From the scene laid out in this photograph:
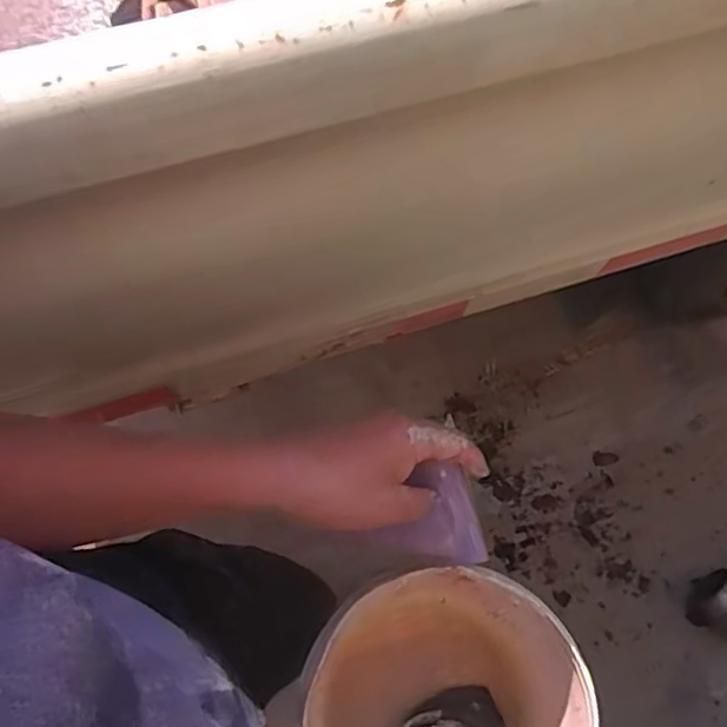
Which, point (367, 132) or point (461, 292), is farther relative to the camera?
point (461, 292)

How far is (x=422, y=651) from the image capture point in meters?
0.827

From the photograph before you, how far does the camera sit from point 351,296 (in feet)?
2.014

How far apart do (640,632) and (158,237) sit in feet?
4.428

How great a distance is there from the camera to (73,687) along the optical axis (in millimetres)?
258

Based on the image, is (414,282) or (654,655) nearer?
(414,282)

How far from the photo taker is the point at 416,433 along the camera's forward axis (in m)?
0.496

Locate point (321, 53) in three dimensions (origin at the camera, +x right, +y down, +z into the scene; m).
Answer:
(-0.019, -0.147, 0.339)

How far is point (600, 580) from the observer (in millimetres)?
1412

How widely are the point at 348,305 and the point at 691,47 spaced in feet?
1.058

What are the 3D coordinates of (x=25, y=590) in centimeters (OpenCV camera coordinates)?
(-13.1, 8.9, 26.8)

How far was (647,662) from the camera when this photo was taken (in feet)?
4.494

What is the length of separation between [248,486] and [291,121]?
0.782 feet

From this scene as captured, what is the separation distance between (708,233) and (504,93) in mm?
413

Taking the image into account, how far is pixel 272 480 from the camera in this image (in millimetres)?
473

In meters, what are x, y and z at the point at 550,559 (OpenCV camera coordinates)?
(0.404, 0.421, 1.427)

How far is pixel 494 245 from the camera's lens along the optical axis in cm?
62.1

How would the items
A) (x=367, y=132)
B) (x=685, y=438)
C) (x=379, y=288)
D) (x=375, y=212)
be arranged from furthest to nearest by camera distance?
1. (x=685, y=438)
2. (x=379, y=288)
3. (x=375, y=212)
4. (x=367, y=132)

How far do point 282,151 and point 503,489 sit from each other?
48.05 inches

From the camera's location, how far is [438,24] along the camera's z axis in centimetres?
34.6

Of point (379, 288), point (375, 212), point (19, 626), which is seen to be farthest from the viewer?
point (379, 288)

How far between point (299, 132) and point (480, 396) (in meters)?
1.286

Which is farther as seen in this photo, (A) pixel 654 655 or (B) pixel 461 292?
(A) pixel 654 655
